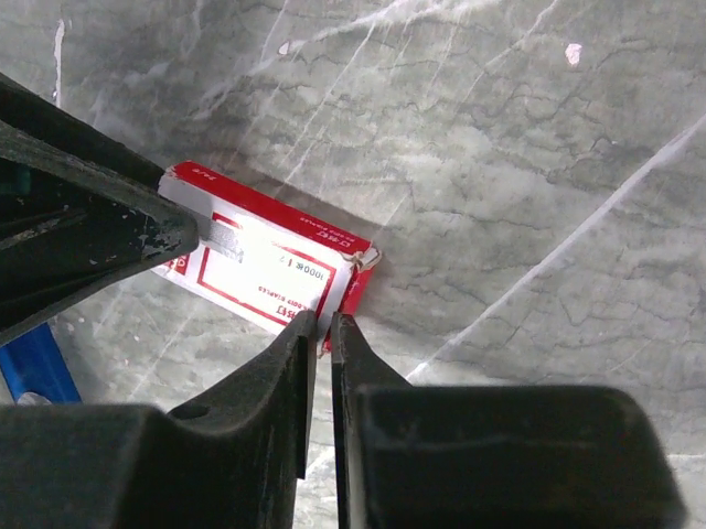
Could you work out the distance between the small red-and-white staple box located at <274, 265> and the blue stapler located at <33, 369>? Use a full sentence.
Answer:
The blue stapler located at <33, 369> lies at a distance from the small red-and-white staple box located at <274, 265> of about 14.4 cm.
Which one is farther, camera-wise: the blue stapler located at <33, 369> or the spot at <373, 451>? Use a full sentence.
Answer:
Of the blue stapler located at <33, 369> and the spot at <373, 451>, the one sitting further away is the blue stapler located at <33, 369>.
Is distance camera to the small red-and-white staple box located at <274, 265> smaller than 20 cm? (Y/N)
Answer:
Y
Which is nearer to us in this shot, the spot at <43, 311> or the spot at <148, 129>? Use a full sentence.
Answer:
Depth-wise, of the spot at <43, 311> and the spot at <148, 129>, the nearer is the spot at <43, 311>.
